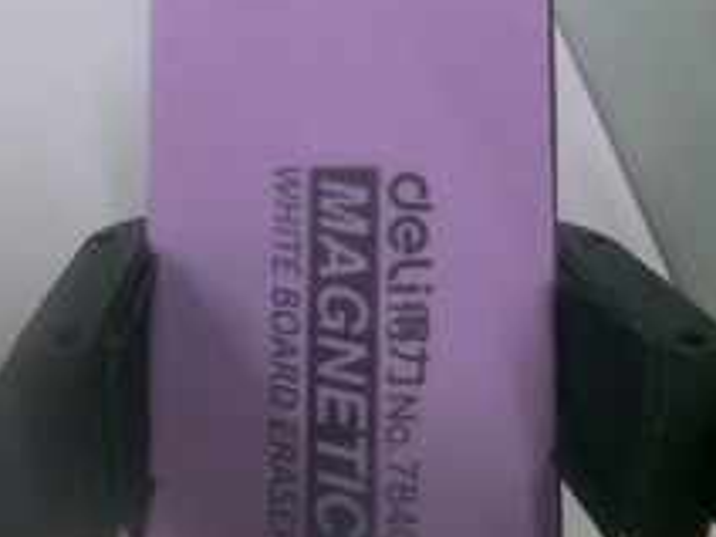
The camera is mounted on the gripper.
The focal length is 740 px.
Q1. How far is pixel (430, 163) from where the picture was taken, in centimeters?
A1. 8.0

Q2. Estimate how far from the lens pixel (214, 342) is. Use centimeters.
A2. 7.9

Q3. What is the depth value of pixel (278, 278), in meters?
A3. 0.079

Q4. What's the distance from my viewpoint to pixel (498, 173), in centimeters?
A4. 8.0

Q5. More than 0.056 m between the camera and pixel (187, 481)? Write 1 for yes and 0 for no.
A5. 1

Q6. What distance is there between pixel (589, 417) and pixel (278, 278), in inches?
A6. 1.4

